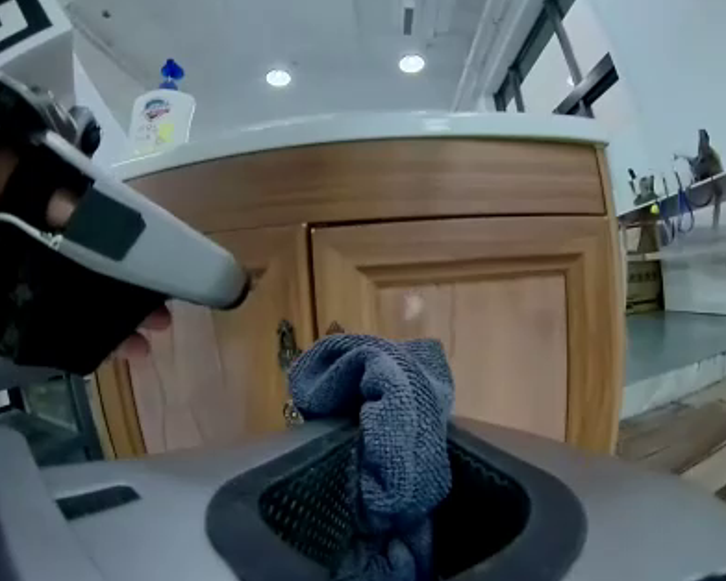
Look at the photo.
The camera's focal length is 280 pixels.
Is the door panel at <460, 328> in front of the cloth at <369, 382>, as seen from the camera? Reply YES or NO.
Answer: NO
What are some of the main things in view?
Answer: Cloth, cabinet, pump bottle, ceiling lights
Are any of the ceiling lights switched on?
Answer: Yes, two are lit
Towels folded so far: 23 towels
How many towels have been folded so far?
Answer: So far, 23 towels have been folded.
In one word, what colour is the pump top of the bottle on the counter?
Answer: Blue
